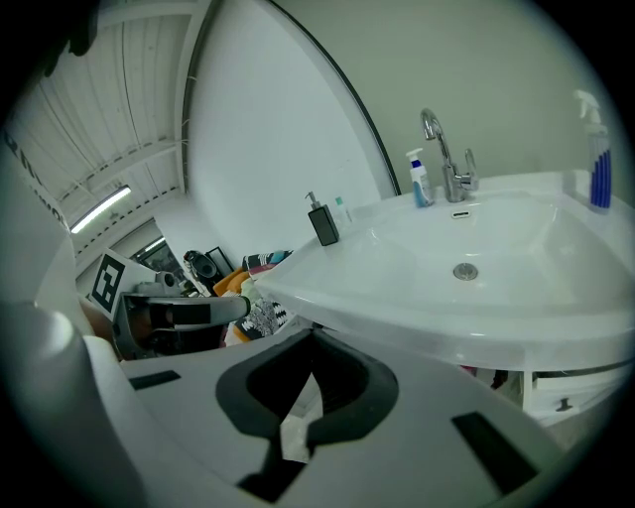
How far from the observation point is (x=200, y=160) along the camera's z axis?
4.926 ft

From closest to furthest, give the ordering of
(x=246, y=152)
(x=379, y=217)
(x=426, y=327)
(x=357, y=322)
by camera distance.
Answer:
1. (x=426, y=327)
2. (x=357, y=322)
3. (x=379, y=217)
4. (x=246, y=152)

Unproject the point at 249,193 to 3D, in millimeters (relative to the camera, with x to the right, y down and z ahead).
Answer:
(-555, -522, 1153)

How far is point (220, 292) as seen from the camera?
6.471 ft

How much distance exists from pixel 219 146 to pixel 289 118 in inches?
38.72

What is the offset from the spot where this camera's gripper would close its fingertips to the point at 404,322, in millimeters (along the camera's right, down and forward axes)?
(102, 19, 32)

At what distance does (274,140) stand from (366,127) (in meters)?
0.497

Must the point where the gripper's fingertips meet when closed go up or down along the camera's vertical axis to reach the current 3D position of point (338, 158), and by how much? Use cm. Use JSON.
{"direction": "up", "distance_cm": 46.5}

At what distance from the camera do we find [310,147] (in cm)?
61.1

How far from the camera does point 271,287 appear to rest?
383 millimetres

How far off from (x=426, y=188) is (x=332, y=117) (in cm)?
44.8

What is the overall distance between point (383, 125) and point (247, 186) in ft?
3.469

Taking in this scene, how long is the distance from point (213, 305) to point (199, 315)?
17 mm

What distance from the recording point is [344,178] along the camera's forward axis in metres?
0.600

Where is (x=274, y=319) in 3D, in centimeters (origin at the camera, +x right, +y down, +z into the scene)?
(-23.7, 37.4, 81.3)

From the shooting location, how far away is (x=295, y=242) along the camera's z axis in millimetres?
1108

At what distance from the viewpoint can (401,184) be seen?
0.629 meters

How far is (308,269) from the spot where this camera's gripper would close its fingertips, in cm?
32.2

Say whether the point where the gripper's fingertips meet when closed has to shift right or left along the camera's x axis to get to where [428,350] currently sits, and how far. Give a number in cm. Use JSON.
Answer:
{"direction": "right", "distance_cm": 13.1}

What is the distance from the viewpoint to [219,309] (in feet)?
0.436

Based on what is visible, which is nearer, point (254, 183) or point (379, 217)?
point (379, 217)

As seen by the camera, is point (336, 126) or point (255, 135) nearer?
point (336, 126)

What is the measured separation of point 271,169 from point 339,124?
0.529 metres

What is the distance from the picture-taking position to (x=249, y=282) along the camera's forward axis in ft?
3.471

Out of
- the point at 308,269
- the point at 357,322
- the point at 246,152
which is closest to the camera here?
the point at 357,322

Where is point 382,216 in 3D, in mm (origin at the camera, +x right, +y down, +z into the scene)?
(248, -143, 515)

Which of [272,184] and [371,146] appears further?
[272,184]
